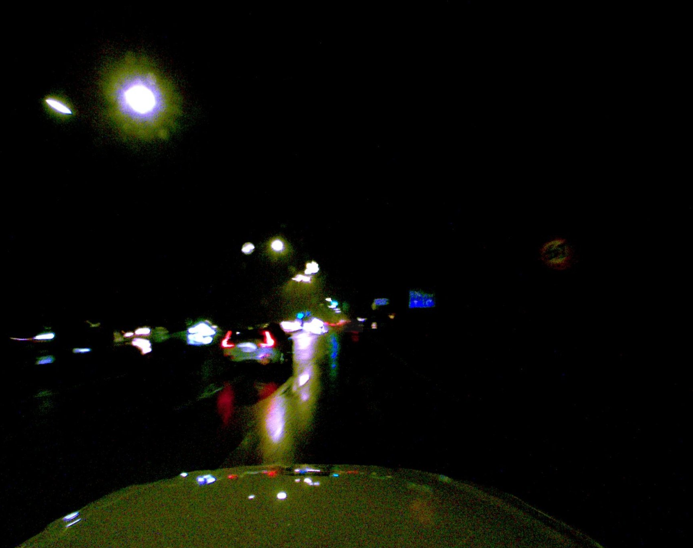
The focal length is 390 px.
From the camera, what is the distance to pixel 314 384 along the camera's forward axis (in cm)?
915

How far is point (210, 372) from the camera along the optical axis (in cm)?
1074

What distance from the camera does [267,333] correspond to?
36.4 feet

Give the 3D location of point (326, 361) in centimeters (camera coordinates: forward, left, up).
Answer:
(1467, 82, -333)

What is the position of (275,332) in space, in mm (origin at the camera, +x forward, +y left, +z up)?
(10908, 2093, -1642)

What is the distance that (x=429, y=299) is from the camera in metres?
18.6

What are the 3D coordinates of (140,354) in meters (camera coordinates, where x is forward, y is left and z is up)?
(14.95, 8.59, -3.25)

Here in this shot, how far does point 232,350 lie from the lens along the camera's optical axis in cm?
1070

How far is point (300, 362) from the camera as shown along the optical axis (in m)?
14.2

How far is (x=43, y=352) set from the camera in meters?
16.7

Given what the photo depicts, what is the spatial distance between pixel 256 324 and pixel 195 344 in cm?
1175

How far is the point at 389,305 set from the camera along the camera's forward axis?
6914 cm

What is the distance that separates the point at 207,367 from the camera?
12.1 metres
